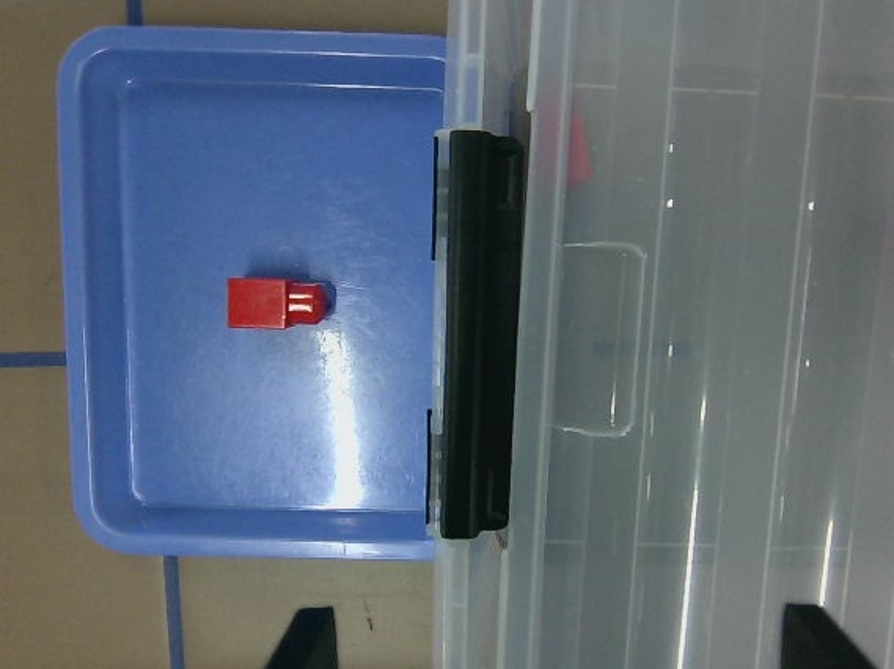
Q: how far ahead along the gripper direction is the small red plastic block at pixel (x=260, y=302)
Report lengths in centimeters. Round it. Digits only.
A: 30
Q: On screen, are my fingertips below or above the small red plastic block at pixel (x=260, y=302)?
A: below
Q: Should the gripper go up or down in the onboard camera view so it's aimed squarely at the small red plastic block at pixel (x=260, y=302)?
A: up
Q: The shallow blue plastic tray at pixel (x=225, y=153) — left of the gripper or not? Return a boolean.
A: true
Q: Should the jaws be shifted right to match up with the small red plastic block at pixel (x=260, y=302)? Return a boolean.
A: false
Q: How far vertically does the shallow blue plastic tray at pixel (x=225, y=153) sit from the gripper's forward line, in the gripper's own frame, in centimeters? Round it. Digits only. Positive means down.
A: -15
